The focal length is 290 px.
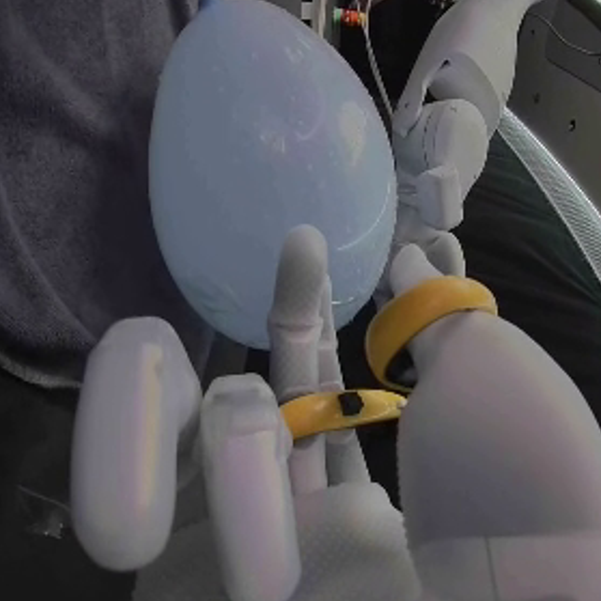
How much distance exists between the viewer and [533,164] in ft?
5.800

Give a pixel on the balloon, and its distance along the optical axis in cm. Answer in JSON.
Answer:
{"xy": [266, 154], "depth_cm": 13.9}

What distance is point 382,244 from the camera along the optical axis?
179 mm

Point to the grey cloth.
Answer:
[31, 115]

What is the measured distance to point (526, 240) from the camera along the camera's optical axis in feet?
4.214

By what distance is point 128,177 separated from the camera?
18.3 centimetres

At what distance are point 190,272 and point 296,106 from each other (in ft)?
0.296

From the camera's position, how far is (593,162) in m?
1.150

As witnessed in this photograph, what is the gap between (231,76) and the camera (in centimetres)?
13.5

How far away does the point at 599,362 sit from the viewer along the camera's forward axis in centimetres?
81.2

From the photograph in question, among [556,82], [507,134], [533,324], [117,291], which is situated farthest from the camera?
[507,134]

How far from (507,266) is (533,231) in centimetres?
48.2

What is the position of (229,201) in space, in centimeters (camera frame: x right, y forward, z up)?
(-3.6, 14.5, 4.0)

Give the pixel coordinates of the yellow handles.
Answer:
(408, 347)

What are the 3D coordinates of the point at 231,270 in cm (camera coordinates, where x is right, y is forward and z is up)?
(-3.7, 15.7, 1.3)

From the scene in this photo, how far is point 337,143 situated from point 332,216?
3.1cm

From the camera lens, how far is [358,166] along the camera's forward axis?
0.153 m

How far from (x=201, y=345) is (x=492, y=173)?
7.062 ft

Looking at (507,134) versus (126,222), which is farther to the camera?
(507,134)

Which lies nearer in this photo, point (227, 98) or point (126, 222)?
point (227, 98)
